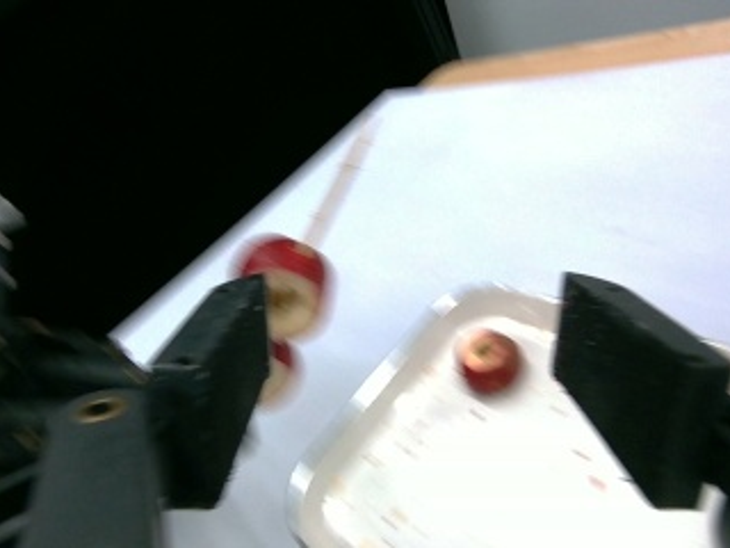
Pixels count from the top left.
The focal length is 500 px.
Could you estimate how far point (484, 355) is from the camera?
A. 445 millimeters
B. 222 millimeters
B. 222 millimeters
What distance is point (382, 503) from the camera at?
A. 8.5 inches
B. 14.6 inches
A. 8.5 inches
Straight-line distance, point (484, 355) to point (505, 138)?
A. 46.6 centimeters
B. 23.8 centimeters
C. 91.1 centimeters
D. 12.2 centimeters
B. 23.8 centimeters
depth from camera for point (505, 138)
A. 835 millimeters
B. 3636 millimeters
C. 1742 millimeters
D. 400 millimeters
D. 400 millimeters
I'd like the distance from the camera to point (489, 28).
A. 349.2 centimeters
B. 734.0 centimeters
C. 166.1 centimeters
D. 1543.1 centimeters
C. 166.1 centimeters
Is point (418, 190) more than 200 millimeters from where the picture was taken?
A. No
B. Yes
B. Yes
